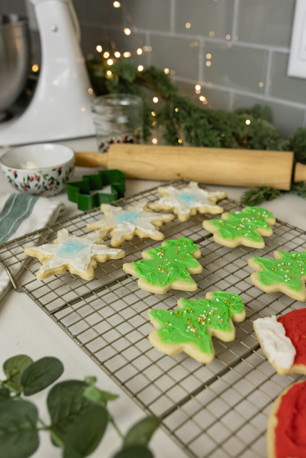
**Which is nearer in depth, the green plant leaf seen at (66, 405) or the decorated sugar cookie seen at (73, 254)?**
Looks like the green plant leaf.

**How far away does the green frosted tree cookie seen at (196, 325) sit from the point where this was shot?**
I'd say 55.0 cm.

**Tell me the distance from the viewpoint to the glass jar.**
Looks like 86.0 cm.

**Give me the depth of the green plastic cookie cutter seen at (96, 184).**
79.2 cm.

